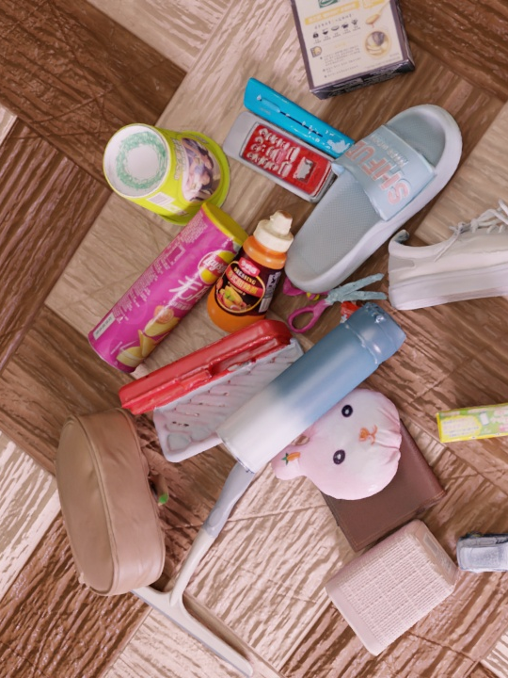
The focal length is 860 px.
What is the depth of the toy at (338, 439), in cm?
93.3
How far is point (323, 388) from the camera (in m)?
0.871
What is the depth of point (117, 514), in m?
0.930
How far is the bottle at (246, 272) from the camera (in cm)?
94.6
